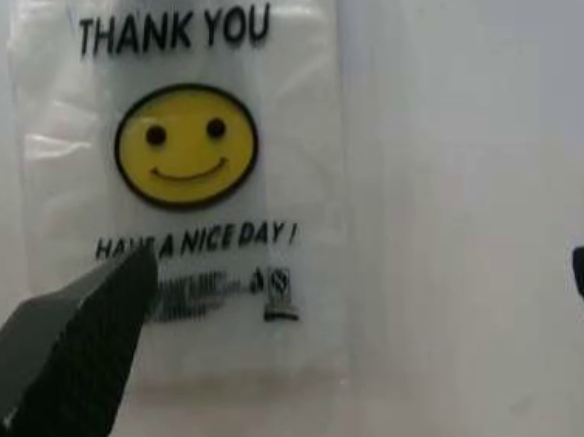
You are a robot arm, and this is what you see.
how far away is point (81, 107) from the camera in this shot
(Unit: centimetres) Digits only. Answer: 48.2
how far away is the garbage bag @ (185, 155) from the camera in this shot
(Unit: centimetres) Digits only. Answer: 48.8
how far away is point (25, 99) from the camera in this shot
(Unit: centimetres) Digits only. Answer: 49.1
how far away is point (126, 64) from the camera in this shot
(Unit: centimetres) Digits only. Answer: 46.8
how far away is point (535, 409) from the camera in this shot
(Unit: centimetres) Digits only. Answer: 55.5
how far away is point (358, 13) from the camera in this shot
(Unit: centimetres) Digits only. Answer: 47.0
